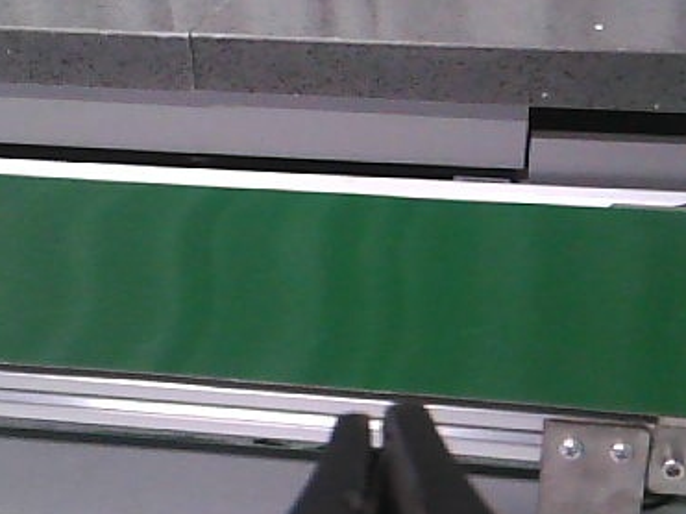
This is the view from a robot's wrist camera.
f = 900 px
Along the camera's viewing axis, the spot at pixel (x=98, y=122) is 64.7 centimetres out.
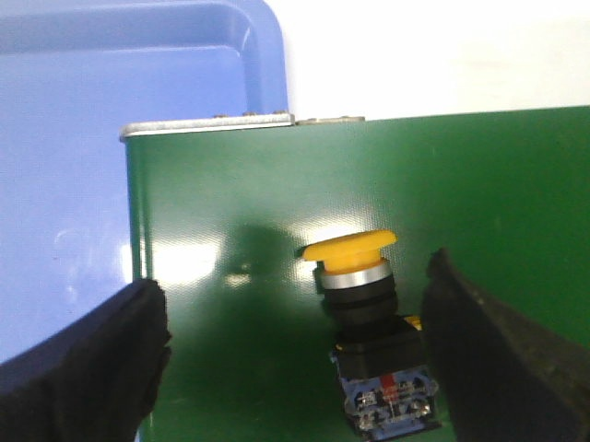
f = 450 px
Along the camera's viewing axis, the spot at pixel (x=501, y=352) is 8.1 centimetres out.
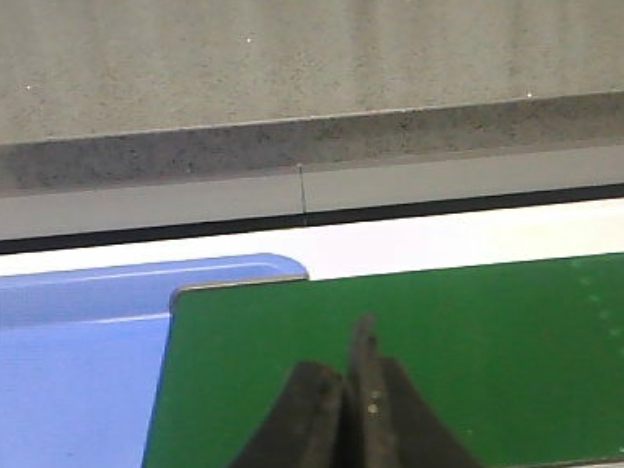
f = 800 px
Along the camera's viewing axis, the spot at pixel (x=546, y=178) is 62.0 centimetres out.
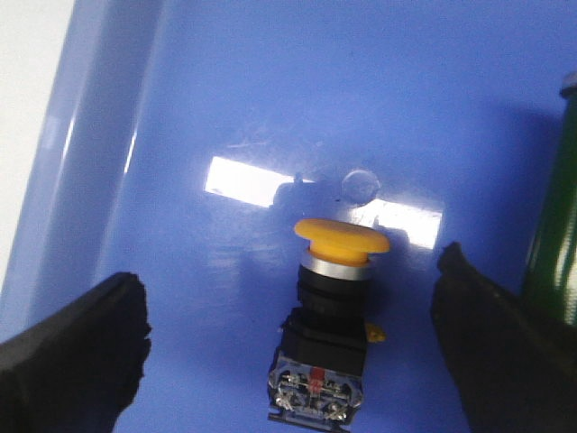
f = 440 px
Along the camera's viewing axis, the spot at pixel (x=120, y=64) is 18.0 centimetres out.
